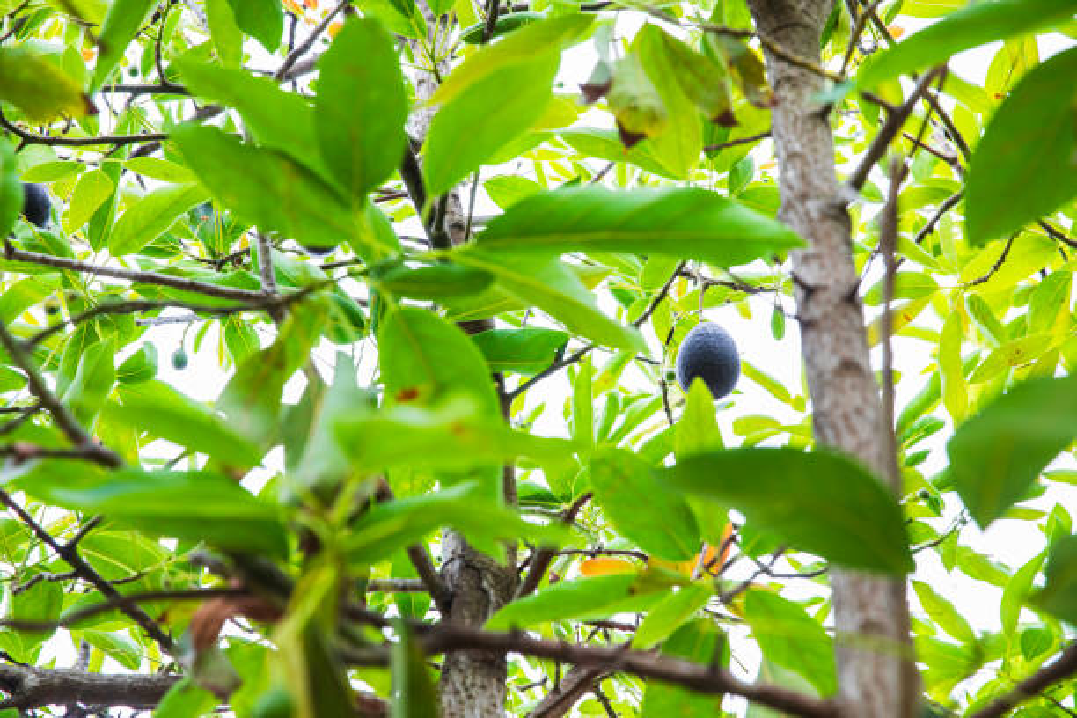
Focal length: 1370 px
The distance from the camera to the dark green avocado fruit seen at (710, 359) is 147.3 centimeters.
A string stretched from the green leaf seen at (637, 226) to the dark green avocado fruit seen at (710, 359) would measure 69.7 centimeters.
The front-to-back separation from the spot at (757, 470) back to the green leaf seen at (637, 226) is 14.8 centimeters.
